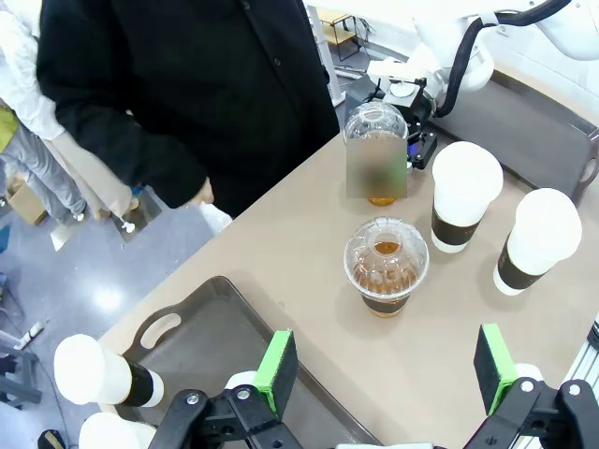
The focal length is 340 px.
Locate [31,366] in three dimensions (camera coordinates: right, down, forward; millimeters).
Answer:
(-1654, 844, 1494)

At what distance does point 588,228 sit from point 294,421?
58.2 cm

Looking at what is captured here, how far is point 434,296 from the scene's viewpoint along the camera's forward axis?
0.46 meters

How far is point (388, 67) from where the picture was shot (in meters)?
0.47

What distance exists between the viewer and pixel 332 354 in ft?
1.49

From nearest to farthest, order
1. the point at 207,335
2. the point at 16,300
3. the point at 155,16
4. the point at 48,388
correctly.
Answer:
the point at 155,16, the point at 207,335, the point at 48,388, the point at 16,300

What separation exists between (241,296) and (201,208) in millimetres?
1443

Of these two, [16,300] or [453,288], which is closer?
[453,288]

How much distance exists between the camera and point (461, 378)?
393 mm

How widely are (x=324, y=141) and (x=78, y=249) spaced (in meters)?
1.95

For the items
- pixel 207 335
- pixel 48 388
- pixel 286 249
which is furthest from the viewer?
pixel 48 388

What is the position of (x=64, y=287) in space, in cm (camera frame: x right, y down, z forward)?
(-150.8, 37.3, 178.8)

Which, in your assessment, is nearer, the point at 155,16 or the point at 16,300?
the point at 155,16

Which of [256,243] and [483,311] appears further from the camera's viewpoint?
[256,243]

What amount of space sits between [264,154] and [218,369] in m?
0.40

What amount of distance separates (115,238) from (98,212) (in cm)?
20.6

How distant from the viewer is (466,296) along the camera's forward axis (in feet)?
1.48

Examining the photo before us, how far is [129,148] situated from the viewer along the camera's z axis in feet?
1.48

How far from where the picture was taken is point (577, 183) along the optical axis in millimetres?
483

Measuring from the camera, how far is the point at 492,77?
0.67 metres

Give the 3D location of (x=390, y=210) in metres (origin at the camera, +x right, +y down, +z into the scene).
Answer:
(0.153, -0.031, 0.552)

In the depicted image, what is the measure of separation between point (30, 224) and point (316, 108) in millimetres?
2618

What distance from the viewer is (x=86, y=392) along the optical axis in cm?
31.4
